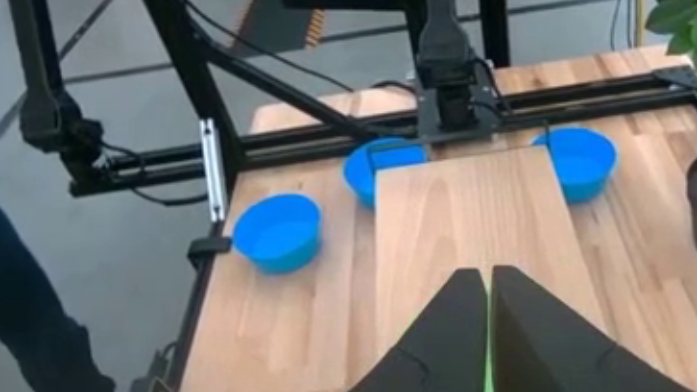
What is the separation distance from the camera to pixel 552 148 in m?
0.842

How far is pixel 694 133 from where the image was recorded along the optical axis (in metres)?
0.846

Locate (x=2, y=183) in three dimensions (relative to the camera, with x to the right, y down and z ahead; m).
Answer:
(-1.405, -0.054, 2.757)

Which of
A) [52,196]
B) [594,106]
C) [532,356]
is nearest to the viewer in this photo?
[532,356]

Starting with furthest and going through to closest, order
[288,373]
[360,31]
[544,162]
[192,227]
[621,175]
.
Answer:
[360,31], [192,227], [621,175], [288,373], [544,162]

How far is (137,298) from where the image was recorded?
206.3 cm

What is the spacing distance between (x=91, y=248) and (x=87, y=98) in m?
1.080

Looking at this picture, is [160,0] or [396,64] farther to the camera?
[396,64]

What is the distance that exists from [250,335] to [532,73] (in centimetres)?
63.3

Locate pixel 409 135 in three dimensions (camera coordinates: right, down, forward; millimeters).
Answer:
(98, -93, 957)

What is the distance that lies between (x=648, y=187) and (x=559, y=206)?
0.263 m

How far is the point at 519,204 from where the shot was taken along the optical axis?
2.051 feet

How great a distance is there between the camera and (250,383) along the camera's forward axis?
72.5 cm

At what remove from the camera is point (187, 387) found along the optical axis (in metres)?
0.743

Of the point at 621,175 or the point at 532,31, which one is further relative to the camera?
the point at 532,31

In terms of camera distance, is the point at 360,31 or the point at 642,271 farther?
the point at 360,31

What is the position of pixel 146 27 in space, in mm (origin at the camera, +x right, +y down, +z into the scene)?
(-1091, -929, 3586)

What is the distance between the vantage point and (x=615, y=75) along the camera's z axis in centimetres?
97.2

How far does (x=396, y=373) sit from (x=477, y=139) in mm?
902

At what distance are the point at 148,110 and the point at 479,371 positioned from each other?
2.997 metres

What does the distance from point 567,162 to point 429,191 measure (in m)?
0.263

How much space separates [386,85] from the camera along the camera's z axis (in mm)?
1117

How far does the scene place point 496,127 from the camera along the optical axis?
92.9 centimetres
